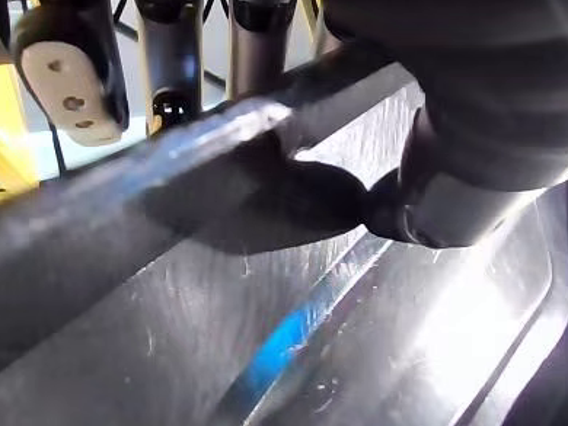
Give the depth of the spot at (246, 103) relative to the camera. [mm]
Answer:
Approximately 98 millimetres.
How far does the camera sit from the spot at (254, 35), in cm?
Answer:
Approximately 10.4 centimetres.
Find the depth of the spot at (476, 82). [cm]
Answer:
Approximately 6.5 centimetres.
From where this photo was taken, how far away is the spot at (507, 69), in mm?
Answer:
Approximately 62 millimetres.
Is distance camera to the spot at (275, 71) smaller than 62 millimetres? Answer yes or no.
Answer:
No.
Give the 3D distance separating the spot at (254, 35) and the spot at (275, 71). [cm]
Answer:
Approximately 1.1 centimetres.
